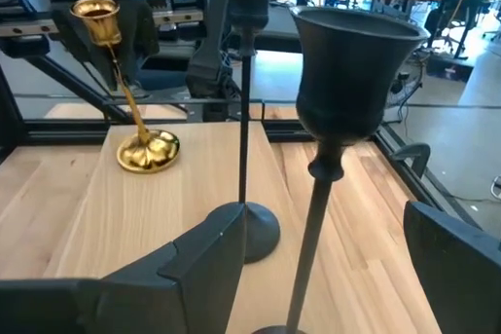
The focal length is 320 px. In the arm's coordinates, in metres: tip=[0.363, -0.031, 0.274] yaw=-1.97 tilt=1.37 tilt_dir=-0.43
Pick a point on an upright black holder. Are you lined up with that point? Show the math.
Upright black holder: at (352, 71)
Going straight down, the gripper lands at: (329, 214)
Error right in the picture ≈ -0.004 m
Error up in the picture ≈ -0.011 m (measured parallel to the ground, though from here the point appears above the landing spot)
Picture right, in the arm's axes = (cos(yaw), sin(yaw)) = (cos(-1.97), sin(-1.97)) = (-0.389, -0.921)
Picture up, in the arm's axes = (-sin(yaw), cos(yaw)) = (0.921, -0.389)
Move = error right × picture right + error up × picture up = -0.004 × (-0.389, -0.921) + (-0.011) × (0.921, -0.389) = (-0.009, 0.008) m
New position = tip + move = (0.363, -0.031) + (-0.009, 0.008) = (0.354, -0.023) m
Distance to move = √((-0.009)² + 0.008²) = 0.012 m
Lined up (within 0.02 m)? 0.012 < 0.02, so yes
